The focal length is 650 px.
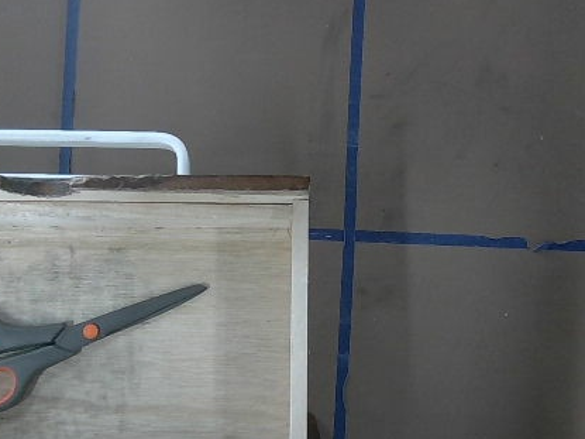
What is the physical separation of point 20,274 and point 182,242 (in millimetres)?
112

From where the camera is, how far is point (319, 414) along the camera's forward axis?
1.800 ft

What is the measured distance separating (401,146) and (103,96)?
0.257 m

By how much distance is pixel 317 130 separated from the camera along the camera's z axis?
563mm

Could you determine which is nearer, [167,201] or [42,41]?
[167,201]

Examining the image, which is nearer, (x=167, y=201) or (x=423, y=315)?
(x=167, y=201)

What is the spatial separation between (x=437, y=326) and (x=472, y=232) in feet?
0.285

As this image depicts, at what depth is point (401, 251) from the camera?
1.828ft

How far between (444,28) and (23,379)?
0.433 metres

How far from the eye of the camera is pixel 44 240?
44.5cm

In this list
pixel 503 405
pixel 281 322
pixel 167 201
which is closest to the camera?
pixel 167 201

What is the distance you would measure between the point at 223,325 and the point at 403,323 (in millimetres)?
185

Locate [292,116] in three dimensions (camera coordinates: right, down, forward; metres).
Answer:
(0.000, -0.088, 0.564)

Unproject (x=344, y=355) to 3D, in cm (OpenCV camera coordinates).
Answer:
(4.5, 11.6, 55.1)

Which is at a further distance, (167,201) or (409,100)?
(409,100)

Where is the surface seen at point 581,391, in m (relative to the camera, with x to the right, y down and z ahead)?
(0.250, 0.149, 0.551)

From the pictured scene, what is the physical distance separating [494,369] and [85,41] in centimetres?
44.7

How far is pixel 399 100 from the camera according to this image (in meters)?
0.565

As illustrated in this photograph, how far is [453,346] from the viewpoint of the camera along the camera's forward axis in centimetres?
55.3

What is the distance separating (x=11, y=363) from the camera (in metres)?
0.429

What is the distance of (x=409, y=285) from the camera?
1.823ft

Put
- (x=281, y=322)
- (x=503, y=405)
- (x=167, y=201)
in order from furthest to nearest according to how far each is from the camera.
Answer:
(x=503, y=405) > (x=281, y=322) > (x=167, y=201)

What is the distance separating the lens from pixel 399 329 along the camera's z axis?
0.553 m
